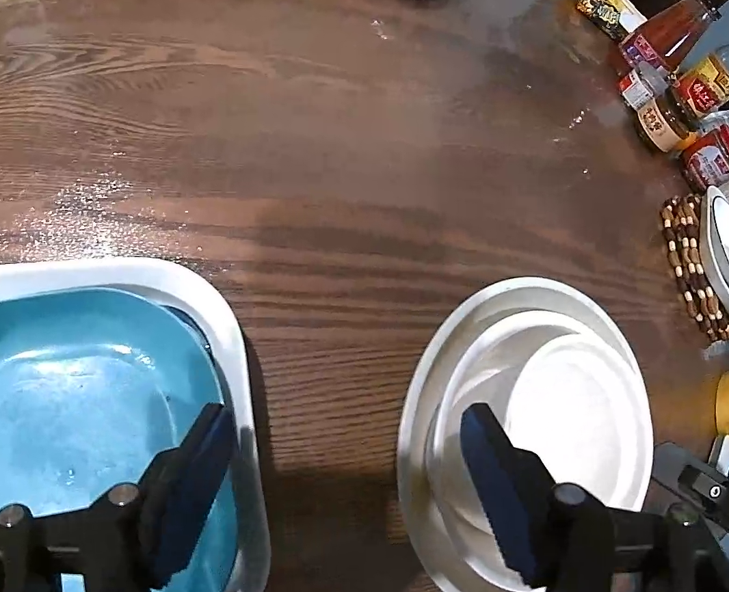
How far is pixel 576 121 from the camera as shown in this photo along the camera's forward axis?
1.102 feet

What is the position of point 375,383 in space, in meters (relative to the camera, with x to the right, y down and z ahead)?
(0.005, 0.040, 0.190)

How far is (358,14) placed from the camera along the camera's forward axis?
0.910ft

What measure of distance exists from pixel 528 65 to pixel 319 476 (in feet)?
1.280

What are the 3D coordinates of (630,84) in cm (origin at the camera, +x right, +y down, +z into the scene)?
(32.3, -25.6, 38.4)

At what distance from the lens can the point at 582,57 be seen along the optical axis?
407 millimetres

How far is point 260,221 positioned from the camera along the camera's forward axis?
0.196 meters

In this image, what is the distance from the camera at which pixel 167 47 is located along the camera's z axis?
0.688ft

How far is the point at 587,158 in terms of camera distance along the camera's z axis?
32.0cm

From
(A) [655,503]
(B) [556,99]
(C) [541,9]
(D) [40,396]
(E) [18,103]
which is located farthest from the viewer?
(C) [541,9]

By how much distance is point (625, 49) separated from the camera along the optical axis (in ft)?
1.320

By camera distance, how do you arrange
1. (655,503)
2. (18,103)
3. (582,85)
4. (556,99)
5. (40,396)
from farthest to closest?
(582,85)
(556,99)
(655,503)
(18,103)
(40,396)

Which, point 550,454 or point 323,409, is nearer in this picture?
point 550,454

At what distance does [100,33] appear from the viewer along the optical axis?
0.646 feet

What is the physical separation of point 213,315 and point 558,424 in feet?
0.445

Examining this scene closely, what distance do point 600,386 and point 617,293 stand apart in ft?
0.543

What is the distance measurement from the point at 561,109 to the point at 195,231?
33.5cm

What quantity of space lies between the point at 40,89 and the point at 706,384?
22.83 inches

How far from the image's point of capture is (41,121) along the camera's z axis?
0.552 feet

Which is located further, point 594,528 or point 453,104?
point 453,104

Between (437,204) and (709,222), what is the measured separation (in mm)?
297

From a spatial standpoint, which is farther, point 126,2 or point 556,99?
point 556,99

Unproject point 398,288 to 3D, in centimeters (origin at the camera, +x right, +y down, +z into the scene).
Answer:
(1.7, -0.4, 21.0)
